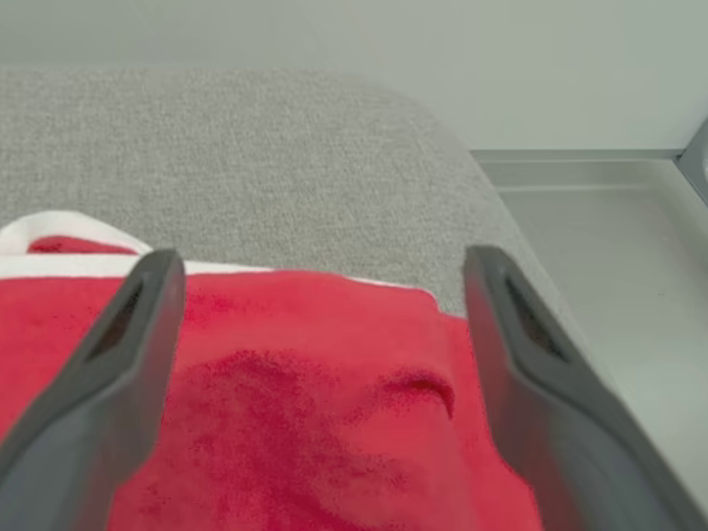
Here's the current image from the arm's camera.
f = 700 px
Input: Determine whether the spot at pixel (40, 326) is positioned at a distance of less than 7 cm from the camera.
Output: no
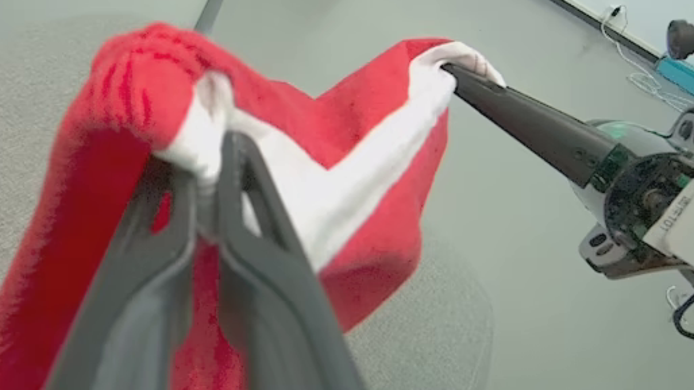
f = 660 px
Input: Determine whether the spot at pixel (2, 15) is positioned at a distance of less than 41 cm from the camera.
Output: no
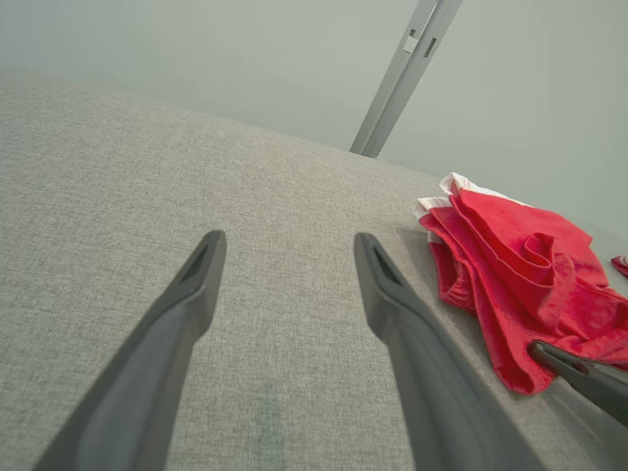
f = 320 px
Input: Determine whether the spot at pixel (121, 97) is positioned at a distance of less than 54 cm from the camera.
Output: yes
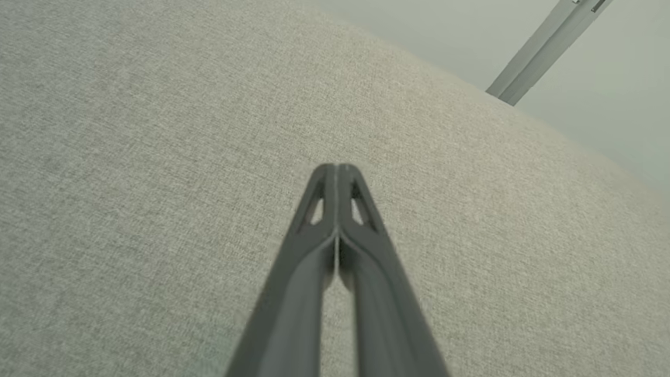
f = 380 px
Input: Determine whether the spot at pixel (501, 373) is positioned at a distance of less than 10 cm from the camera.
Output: no
